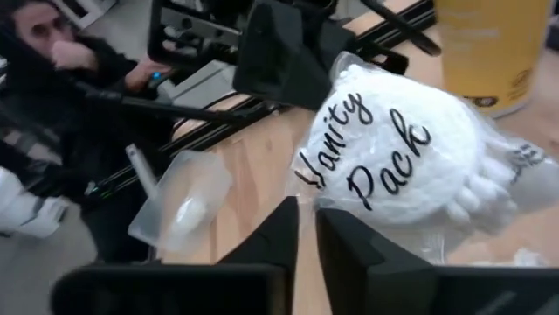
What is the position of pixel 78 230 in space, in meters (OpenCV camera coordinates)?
(-1.719, 0.612, 2.400)

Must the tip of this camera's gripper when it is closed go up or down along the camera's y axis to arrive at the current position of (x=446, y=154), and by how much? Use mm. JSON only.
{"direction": "up", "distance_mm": 20}

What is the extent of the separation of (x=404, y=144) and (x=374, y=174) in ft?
0.049

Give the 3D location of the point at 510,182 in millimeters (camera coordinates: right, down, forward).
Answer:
(80, 8, 97)

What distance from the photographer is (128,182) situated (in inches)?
28.72

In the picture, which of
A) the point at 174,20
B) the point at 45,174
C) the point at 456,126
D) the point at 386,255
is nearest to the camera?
the point at 386,255

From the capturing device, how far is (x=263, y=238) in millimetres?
71

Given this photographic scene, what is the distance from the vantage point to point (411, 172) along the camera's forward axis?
100 millimetres

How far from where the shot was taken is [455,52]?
335mm

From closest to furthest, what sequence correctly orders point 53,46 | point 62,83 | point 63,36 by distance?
point 62,83 < point 53,46 < point 63,36

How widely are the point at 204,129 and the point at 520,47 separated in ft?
1.940

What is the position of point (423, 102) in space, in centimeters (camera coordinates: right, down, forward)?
(5.2, -2.0, 10.3)

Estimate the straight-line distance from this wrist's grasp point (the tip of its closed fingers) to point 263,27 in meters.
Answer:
0.112

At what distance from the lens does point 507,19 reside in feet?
0.924

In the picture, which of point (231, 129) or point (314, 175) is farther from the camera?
point (231, 129)

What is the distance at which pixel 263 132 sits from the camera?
1.996ft

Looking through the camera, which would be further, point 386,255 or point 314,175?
point 314,175

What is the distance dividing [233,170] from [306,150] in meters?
0.482

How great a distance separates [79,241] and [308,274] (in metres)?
2.580

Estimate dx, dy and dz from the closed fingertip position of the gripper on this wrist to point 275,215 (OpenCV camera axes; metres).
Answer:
(-0.012, -0.001, -0.024)

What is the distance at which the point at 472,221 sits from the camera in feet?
0.324

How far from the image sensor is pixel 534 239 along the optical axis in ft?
0.938

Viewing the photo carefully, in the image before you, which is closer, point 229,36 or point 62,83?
point 229,36

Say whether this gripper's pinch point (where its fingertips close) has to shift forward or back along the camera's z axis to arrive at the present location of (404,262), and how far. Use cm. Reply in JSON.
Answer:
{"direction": "back", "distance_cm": 5.0}

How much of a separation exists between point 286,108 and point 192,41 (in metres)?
0.437

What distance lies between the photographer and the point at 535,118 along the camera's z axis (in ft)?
1.168

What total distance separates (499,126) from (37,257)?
3308mm
